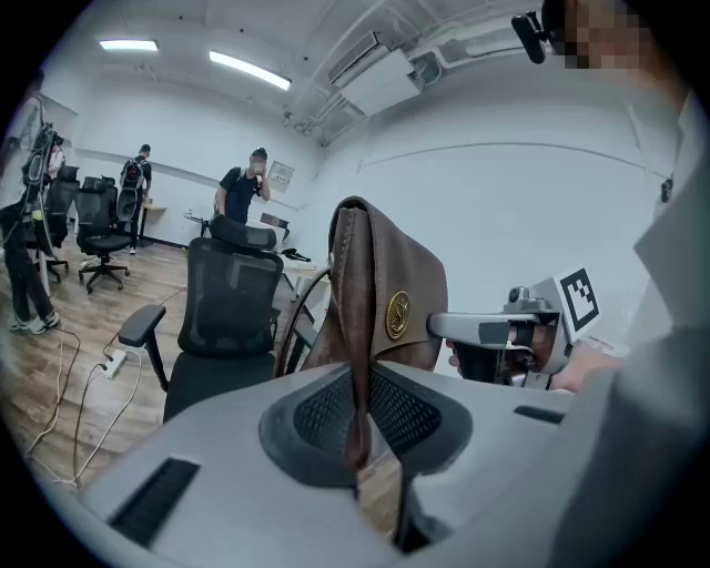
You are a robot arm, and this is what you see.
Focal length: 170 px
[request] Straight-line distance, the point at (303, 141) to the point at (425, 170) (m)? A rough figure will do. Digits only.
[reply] 3.1
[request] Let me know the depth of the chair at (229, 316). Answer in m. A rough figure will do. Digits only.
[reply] 0.7
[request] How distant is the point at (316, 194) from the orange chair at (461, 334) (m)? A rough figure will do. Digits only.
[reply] not in view
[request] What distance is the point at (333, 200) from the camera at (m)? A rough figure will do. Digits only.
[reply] 2.2
